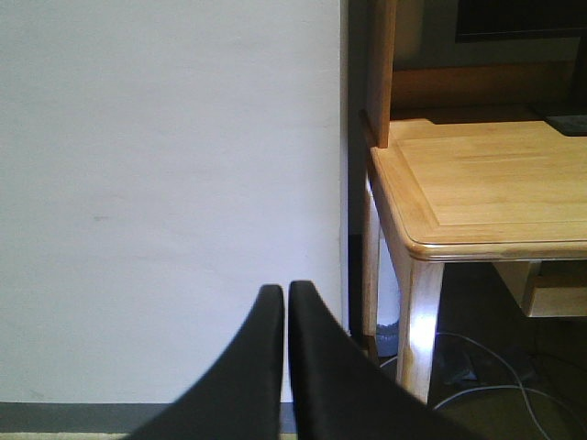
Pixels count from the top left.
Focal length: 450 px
Query: Tell me which of the point at [424, 342] and the point at [271, 70] sits nearer to the lens.
Result: point at [424, 342]
Query: Report the depth value at the point at [451, 129]. Use cm.
Result: 81.7
Query: Between the point at [106, 274] and the point at [404, 262], which is nearer the lens?
Result: point at [404, 262]
Query: Less than 38cm from the camera: is that where the point at [410, 308] is? Answer yes or no.
Result: No.
